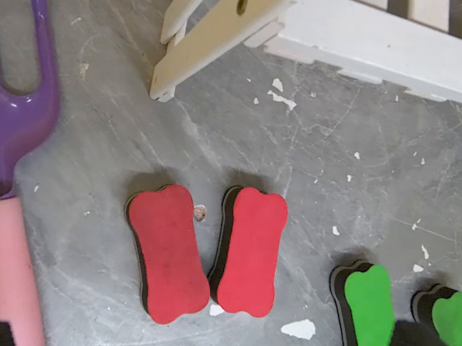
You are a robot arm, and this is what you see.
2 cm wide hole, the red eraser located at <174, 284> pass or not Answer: No
